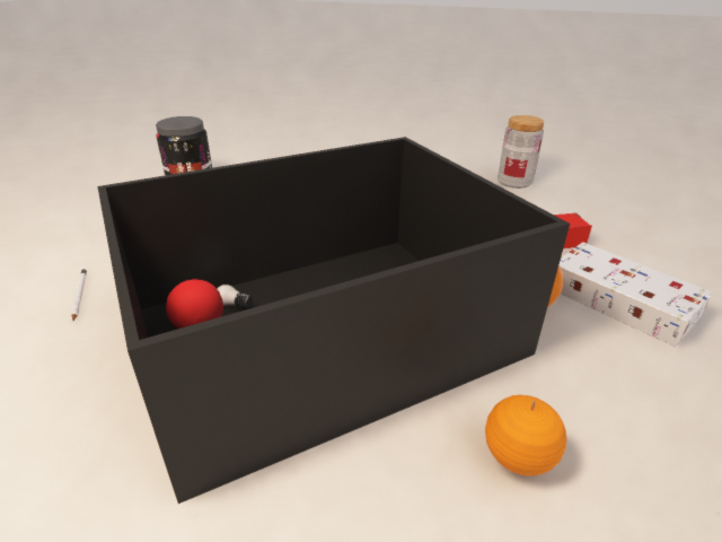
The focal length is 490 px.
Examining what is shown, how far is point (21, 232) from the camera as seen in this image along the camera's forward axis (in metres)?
0.802

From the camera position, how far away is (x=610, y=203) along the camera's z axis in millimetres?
917

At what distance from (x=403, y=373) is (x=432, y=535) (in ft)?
0.453

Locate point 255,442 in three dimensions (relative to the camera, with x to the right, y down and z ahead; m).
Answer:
(-0.090, 0.145, 0.416)

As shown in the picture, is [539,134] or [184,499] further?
[539,134]

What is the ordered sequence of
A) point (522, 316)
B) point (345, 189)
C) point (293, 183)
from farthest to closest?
point (345, 189)
point (293, 183)
point (522, 316)

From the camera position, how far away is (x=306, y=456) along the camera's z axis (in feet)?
1.472

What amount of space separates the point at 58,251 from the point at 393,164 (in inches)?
20.81

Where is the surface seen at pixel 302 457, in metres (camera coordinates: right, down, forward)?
(-0.053, 0.171, 0.448)

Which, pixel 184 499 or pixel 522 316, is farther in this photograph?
pixel 522 316

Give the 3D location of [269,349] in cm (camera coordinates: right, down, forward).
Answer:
(-7.0, 6.0, 37.3)

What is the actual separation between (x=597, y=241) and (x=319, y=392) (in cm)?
58.2

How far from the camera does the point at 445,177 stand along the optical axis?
0.624 meters

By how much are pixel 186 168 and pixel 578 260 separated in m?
0.660

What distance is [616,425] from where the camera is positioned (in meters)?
0.482

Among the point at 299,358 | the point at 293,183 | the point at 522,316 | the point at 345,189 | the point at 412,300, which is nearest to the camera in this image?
the point at 299,358

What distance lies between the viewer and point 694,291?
60.7 cm

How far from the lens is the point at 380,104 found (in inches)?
59.54

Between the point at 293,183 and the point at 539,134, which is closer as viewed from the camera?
the point at 293,183

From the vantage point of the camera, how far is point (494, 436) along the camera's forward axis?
1.375ft

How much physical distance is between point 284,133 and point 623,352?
3.147 ft

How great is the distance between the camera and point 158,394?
0.345 metres

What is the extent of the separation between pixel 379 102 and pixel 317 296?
50.86 inches
